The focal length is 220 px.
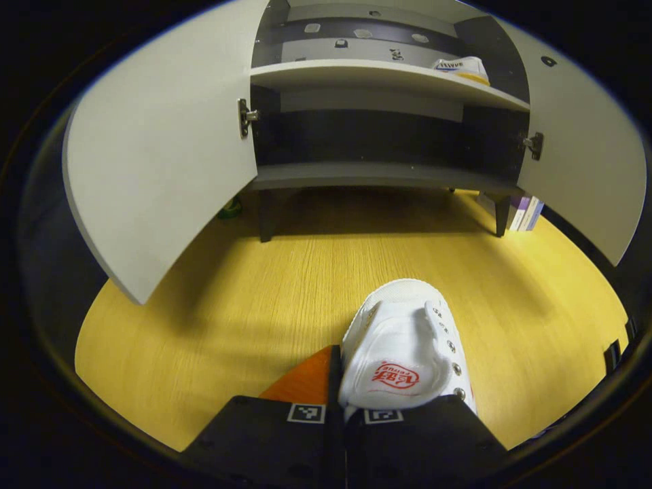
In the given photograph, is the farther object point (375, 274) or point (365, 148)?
point (365, 148)

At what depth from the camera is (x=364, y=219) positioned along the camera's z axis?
427 mm

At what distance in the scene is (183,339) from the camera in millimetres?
212

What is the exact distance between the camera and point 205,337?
0.219 meters

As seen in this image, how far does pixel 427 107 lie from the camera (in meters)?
0.412

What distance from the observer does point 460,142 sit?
445mm

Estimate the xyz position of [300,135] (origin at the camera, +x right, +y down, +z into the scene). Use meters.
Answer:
(-0.071, -0.316, 0.491)

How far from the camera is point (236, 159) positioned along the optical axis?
0.228 m

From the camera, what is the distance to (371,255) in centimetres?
33.5

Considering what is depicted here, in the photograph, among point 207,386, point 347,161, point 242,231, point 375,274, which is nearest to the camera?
point 207,386

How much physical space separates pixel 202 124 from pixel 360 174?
219mm

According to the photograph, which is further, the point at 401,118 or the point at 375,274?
the point at 401,118

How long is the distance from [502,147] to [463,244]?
252 mm

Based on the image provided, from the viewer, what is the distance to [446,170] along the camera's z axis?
0.329m

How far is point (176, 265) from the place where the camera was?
330 mm

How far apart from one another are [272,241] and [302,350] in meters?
0.229

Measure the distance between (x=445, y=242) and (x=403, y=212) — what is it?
0.127 meters

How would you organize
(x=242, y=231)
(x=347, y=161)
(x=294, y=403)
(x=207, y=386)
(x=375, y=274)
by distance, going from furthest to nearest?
1. (x=242, y=231)
2. (x=347, y=161)
3. (x=375, y=274)
4. (x=207, y=386)
5. (x=294, y=403)

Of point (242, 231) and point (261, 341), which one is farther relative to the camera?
point (242, 231)

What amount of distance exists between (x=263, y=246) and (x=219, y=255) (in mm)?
82

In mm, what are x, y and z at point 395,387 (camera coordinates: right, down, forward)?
(32, 80, 81)

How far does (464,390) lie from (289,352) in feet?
0.605

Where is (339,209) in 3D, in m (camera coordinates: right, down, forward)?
(0.029, -0.086, 0.464)
